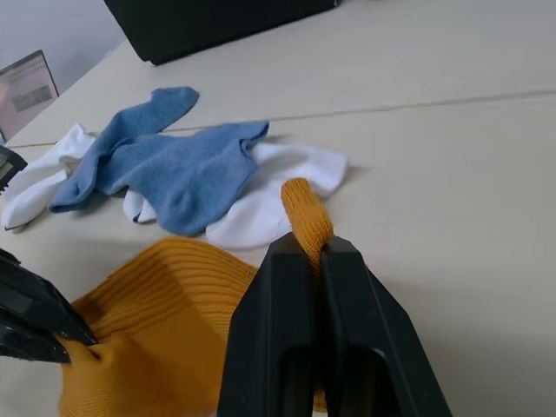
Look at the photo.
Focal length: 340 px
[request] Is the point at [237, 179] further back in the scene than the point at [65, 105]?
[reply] No
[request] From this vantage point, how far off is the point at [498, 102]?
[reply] 19.7 centimeters
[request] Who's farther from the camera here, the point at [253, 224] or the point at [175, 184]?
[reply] The point at [175, 184]
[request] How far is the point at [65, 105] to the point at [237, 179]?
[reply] 54.5 centimeters
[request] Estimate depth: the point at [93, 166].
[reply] 29.7 centimeters
